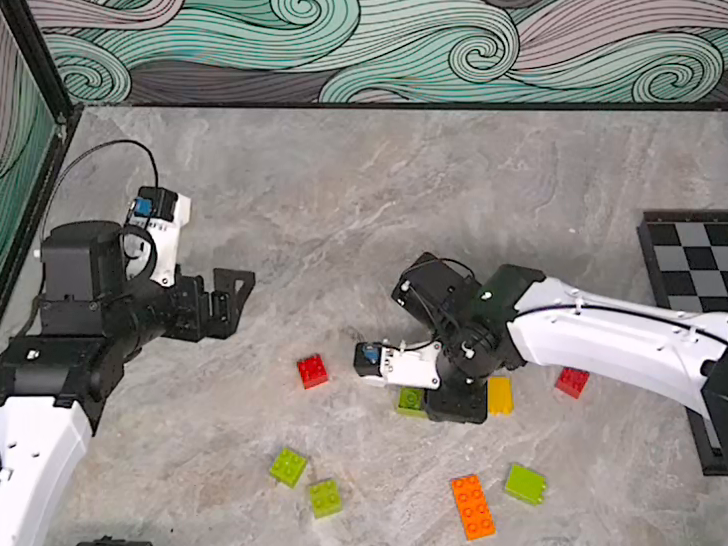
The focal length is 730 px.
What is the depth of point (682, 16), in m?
1.148
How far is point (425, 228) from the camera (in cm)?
107.9
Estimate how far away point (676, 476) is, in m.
0.849
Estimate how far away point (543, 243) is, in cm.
106.5
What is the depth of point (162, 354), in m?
0.945
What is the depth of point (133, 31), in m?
1.161
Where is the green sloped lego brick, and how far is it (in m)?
(522, 482), 0.835 m
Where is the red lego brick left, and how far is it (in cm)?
(312, 371), 91.1 cm
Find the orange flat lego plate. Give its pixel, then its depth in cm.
(476, 515), 81.2 cm
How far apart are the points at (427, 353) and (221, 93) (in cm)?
66.0
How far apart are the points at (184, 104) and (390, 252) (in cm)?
47.4
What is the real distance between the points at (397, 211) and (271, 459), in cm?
40.2
